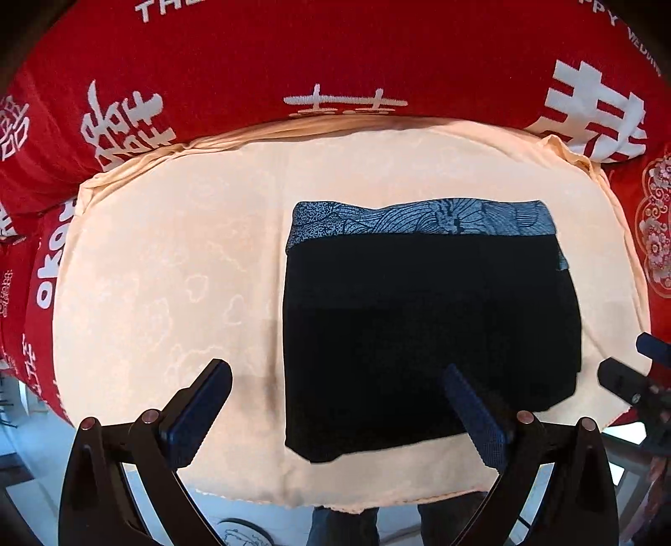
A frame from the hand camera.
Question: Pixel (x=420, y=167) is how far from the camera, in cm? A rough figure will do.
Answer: about 28 cm

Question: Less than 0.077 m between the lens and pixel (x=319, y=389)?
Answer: no

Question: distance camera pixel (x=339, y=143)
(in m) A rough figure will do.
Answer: about 0.30 m

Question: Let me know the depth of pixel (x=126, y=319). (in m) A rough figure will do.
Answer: about 0.25 m

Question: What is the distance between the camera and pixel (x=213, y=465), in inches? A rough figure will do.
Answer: about 9 in

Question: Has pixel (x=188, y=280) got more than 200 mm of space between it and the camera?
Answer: yes

